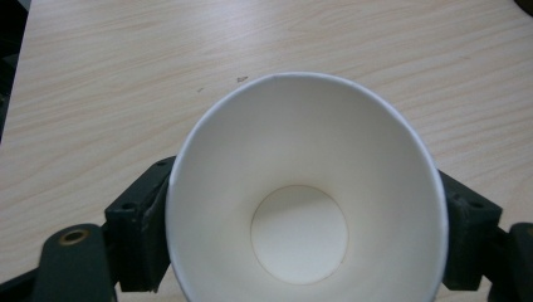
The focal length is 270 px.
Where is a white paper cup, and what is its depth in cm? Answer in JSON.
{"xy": [308, 220], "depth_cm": 14.9}
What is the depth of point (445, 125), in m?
0.18
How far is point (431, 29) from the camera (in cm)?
21.2
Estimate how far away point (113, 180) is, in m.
0.18
